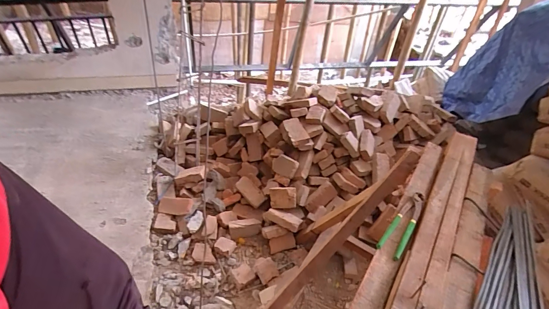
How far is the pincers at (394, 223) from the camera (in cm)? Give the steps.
Edge pixels: (417, 192), (380, 249)
True size ≈ 16.0 cm
Size in pixels = √((417 − 380)² + (249 − 192)²) = 68 px
Focal length ≈ 320 px
Depth = focal length × true size / size in pixels = 320 × 16.0 / 68 = 75.3 cm
